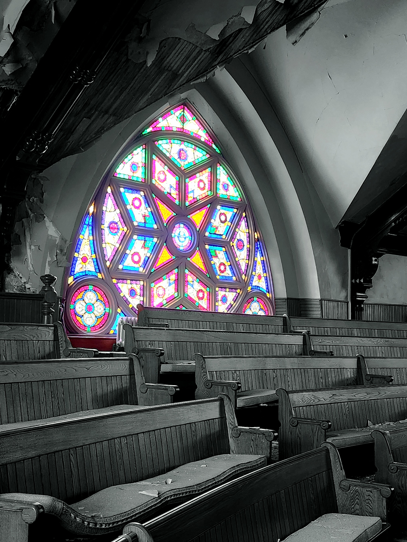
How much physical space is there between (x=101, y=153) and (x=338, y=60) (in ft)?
8.62

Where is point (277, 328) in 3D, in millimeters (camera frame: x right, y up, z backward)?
(643, -502, -5473)

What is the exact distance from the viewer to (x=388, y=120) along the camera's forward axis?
6.37m

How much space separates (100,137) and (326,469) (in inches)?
141

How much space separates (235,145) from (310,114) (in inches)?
34.6

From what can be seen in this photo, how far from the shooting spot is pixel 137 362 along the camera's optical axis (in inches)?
119

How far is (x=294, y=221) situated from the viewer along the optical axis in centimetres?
736

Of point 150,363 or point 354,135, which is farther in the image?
point 354,135

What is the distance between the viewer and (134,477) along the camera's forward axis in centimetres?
216

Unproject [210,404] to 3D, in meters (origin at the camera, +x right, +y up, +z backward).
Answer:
(0.03, -0.55, -2.60)

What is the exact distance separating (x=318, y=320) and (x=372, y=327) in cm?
68

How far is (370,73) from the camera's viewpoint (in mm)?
6282

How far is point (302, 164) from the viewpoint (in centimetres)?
740

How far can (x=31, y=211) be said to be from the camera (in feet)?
16.7

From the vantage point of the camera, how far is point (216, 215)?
7098 millimetres

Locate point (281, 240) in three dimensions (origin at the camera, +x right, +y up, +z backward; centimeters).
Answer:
(91, 35, -738)

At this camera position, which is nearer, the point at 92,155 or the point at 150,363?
the point at 150,363

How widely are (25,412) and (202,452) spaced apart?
71cm

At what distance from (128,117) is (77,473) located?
3555mm

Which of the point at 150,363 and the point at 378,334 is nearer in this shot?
the point at 150,363

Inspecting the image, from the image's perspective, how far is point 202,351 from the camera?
156 inches

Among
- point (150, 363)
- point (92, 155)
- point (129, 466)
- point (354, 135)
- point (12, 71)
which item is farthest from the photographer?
point (354, 135)

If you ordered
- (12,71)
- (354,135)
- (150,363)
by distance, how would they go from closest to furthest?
(150,363)
(12,71)
(354,135)
